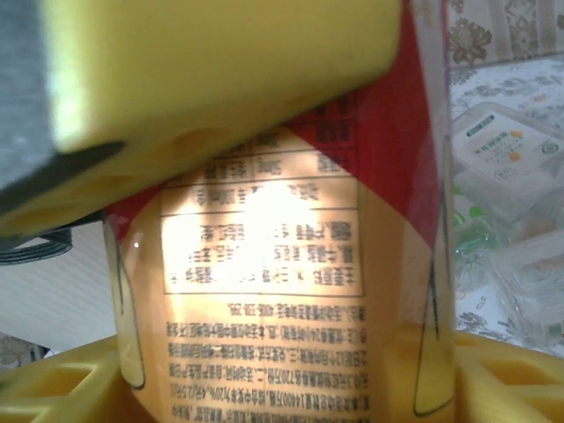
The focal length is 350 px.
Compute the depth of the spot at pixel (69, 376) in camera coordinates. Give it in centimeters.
The spot at pixel (69, 376) sits about 6.9 cm away.
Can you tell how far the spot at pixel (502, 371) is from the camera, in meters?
I'd say 0.069 m.
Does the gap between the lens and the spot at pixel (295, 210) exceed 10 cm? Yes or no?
No.
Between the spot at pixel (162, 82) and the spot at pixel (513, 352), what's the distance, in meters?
roughly 0.083 m
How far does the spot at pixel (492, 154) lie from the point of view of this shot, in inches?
Roughly 12.0 in from the viewpoint.
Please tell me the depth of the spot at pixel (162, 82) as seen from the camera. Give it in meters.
Its depth is about 0.033 m.
